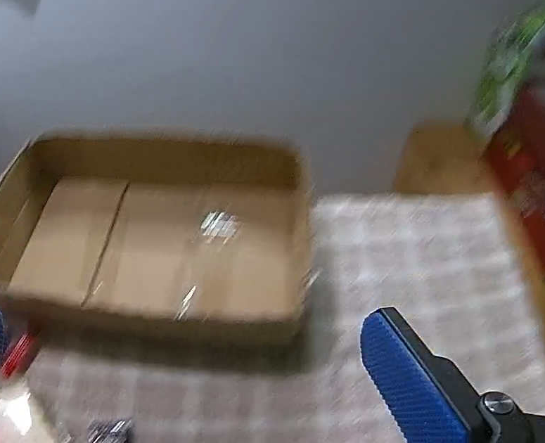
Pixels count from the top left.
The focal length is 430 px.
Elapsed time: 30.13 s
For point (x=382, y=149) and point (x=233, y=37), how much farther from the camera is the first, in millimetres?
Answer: 239 millimeters.
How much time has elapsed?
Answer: 30.13 s
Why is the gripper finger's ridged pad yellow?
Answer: The pad isn't yellow; it's blue.
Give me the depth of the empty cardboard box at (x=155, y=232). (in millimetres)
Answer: 372 millimeters.
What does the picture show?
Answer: A blurry view of an open cardboard box on a checkered surface against a grey wall, with a blue and black gripper finger in the lower right and a few partly visible items around the edges.
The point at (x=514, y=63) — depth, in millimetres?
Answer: 696 millimeters.
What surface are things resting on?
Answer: A pale checkered cloth
